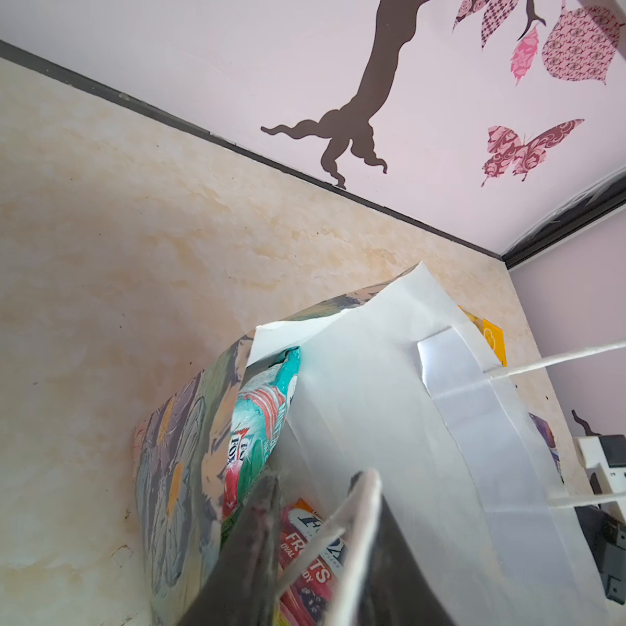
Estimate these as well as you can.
fingertip distance (the fruit-printed packet located at (305, 598)): 0.191 m
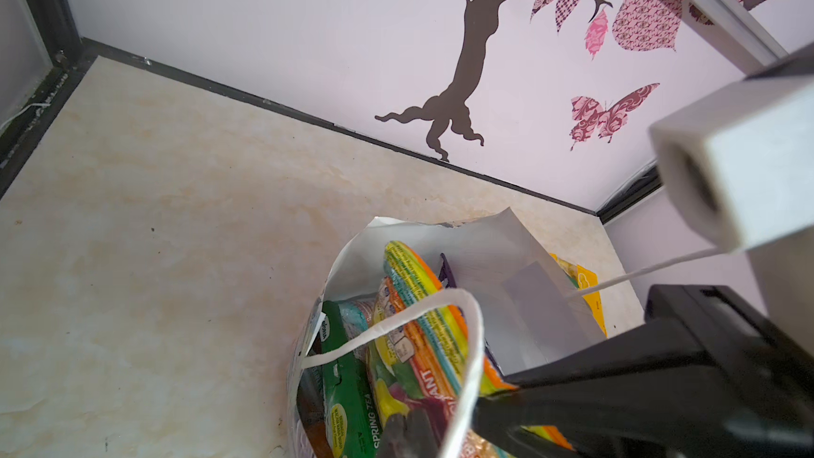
fingertip distance (the green packet located at (349, 408)): 0.131 m
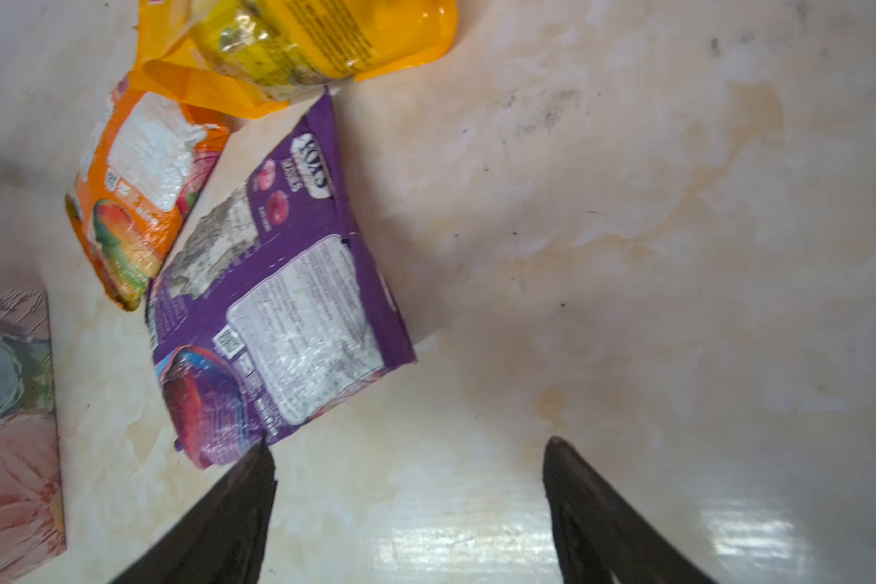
fingertip distance (the yellow mango packet located at (243, 41)): 0.170 m
